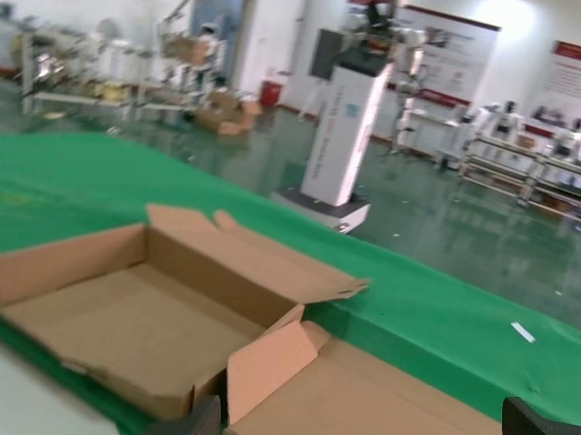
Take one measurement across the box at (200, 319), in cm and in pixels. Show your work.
Real span ~ 29.5 cm
Opposite edges: (44, 245), (302, 367)
Span in pixels = sqrt((302 - 44)**2 + (367 - 245)**2) = 285 px
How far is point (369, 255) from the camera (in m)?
0.75
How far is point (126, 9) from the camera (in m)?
4.45
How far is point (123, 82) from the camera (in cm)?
429.1
